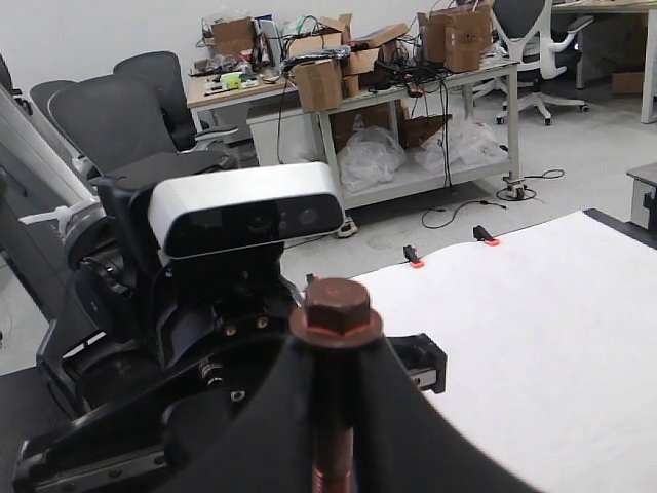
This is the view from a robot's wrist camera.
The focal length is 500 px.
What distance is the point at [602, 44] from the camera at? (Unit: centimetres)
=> 366.7 centimetres
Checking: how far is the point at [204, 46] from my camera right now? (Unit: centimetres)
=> 362.1 centimetres
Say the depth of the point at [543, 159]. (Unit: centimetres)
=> 290.8 centimetres
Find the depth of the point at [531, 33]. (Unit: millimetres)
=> 3283 millimetres
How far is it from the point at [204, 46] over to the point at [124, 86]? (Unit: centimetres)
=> 152.2 centimetres
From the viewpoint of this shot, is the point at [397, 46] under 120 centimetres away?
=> No
